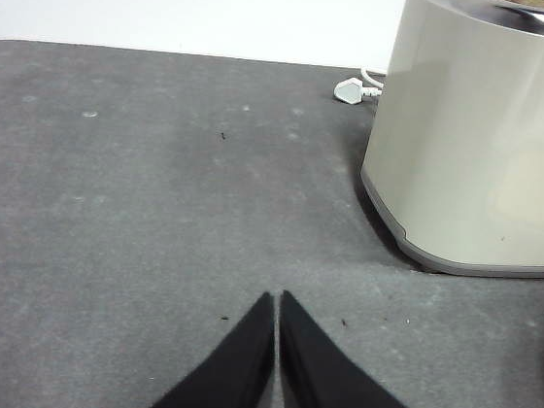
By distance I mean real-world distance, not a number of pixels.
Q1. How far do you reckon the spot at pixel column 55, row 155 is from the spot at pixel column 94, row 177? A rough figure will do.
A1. About 2 in.

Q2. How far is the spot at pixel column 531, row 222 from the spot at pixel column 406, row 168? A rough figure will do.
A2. About 3 in.

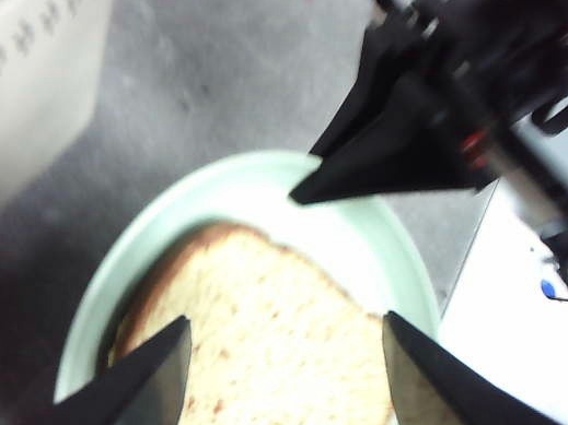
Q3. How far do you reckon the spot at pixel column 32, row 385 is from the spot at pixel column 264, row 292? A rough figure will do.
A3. About 6 in.

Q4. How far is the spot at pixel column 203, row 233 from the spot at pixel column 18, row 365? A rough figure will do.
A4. About 6 in.

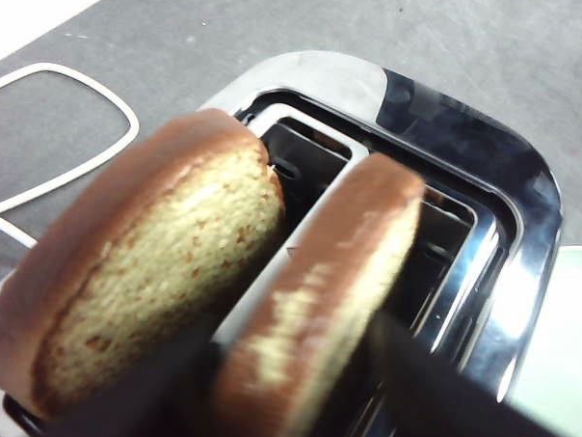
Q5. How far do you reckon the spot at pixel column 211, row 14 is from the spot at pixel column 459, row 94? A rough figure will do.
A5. About 12 in.

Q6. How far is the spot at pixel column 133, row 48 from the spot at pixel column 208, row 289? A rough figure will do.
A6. About 17 in.

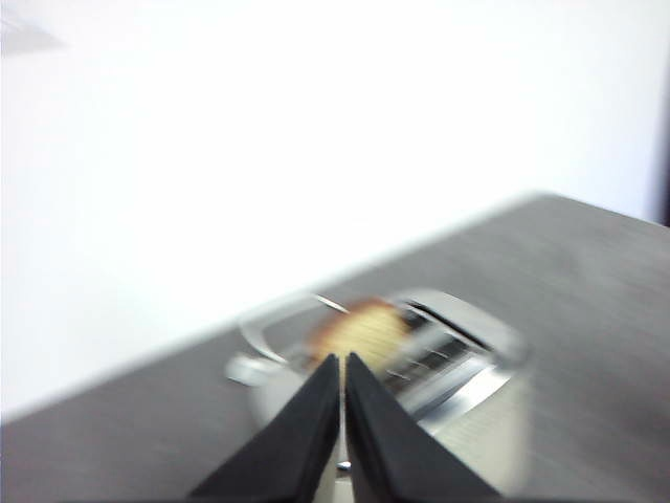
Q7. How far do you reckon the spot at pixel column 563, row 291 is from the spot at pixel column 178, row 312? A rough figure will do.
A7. About 26 in.

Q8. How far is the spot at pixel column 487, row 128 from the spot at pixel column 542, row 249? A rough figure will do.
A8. About 12 in.

